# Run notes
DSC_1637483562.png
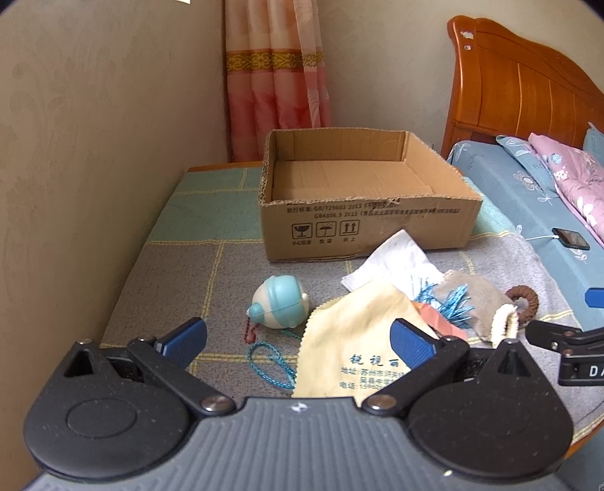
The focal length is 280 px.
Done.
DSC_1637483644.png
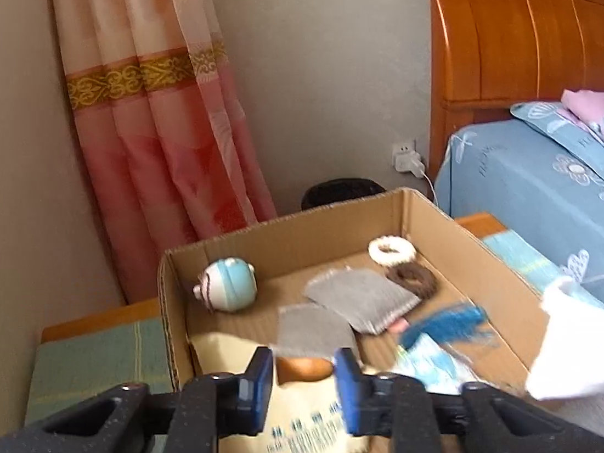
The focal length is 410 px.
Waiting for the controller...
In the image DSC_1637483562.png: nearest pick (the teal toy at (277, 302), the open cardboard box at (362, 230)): the teal toy
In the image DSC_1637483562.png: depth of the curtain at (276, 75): 711mm
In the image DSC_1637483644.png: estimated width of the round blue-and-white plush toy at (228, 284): 52mm
